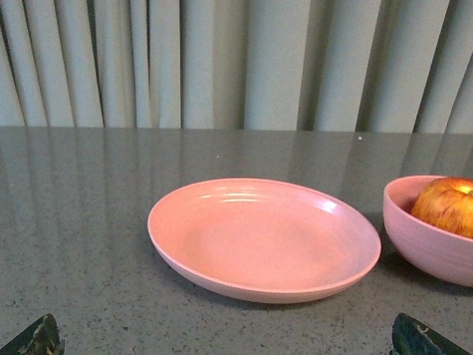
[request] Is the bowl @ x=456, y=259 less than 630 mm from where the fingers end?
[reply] yes
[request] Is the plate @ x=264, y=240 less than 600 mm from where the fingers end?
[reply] yes
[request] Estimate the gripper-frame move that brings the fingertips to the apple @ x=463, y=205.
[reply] 211 mm right, 64 mm down, 200 mm forward
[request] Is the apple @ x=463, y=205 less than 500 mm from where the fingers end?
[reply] yes
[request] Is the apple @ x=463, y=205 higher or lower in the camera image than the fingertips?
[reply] higher
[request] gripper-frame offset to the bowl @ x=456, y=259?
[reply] 184 mm right, 84 mm down, 154 mm forward
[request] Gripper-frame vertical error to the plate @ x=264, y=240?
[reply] 114 mm down
